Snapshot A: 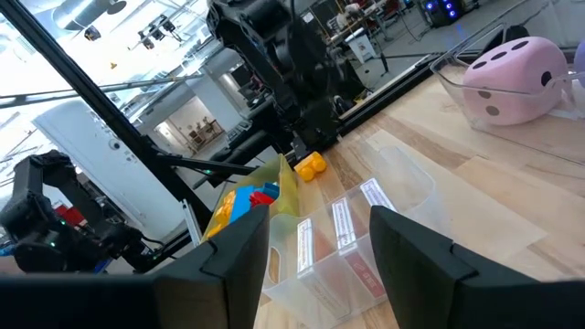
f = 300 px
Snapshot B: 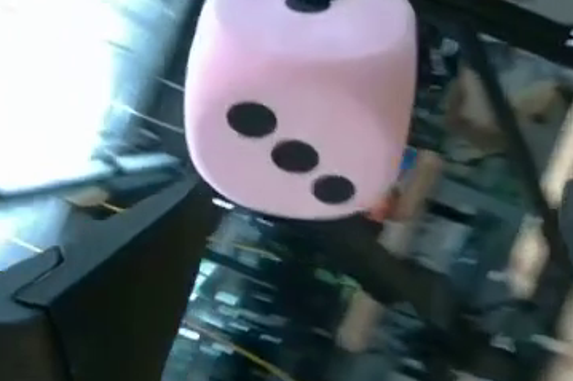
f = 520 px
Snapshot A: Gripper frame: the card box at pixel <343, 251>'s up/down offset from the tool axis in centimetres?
11 down
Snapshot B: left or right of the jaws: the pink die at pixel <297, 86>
left
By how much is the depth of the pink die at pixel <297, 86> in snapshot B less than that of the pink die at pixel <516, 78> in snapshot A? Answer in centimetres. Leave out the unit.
17
